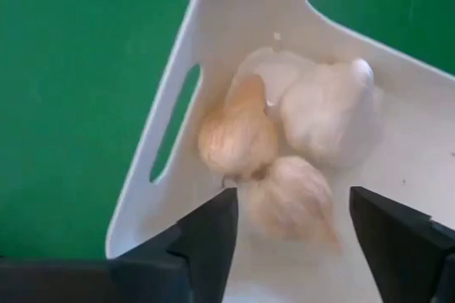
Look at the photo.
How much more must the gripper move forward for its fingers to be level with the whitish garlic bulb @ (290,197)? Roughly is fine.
0.02 meters

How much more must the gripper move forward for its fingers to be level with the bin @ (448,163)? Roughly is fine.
0.07 meters

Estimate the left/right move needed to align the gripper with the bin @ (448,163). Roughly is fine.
0.11 meters to the right

